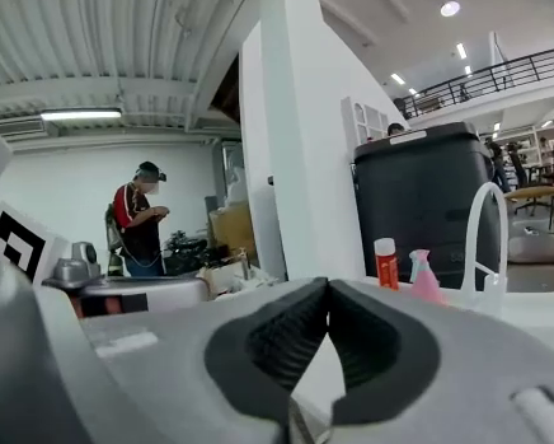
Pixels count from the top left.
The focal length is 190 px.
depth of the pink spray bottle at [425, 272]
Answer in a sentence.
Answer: Along the camera's viewing axis, the pink spray bottle at [425, 272] is 0.41 m out.
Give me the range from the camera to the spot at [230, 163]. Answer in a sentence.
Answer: Relative to the camera, the spot at [230, 163] sits at a depth of 2.36 m.
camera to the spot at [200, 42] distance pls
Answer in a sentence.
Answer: The photo places the spot at [200, 42] at a depth of 1.55 m.
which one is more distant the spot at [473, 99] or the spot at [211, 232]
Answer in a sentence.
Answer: Looking at the spot at [473, 99] and the spot at [211, 232], the one further back is the spot at [473, 99].
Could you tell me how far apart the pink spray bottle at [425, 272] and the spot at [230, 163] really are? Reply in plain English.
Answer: Straight-line distance, the pink spray bottle at [425, 272] to the spot at [230, 163]: 2.34 m.
